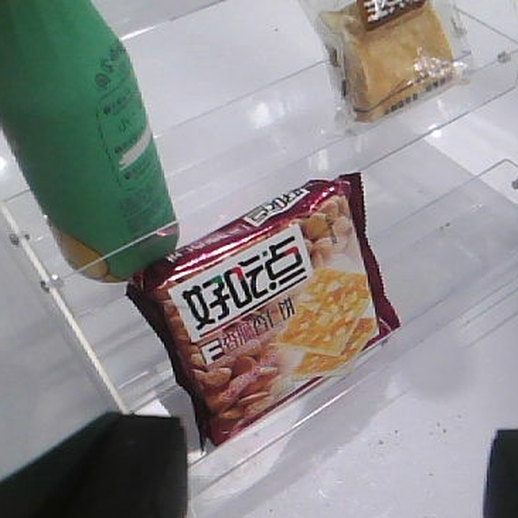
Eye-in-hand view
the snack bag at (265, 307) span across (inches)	5
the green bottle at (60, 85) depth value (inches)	12
